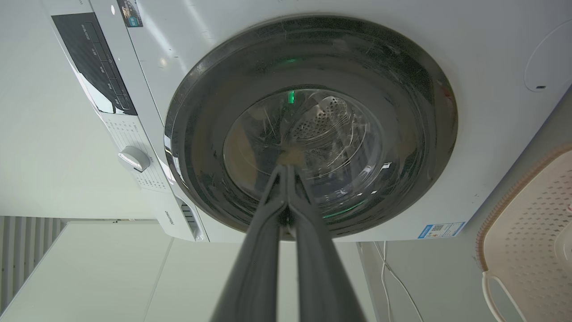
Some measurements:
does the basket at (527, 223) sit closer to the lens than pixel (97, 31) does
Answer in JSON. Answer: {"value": false}
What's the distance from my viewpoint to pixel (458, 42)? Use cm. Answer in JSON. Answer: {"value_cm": 30.7}
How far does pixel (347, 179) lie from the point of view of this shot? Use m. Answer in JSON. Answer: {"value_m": 0.494}
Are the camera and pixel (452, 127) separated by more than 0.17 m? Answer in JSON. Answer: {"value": true}
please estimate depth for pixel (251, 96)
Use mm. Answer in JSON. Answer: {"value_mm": 324}
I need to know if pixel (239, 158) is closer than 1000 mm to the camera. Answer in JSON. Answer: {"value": true}
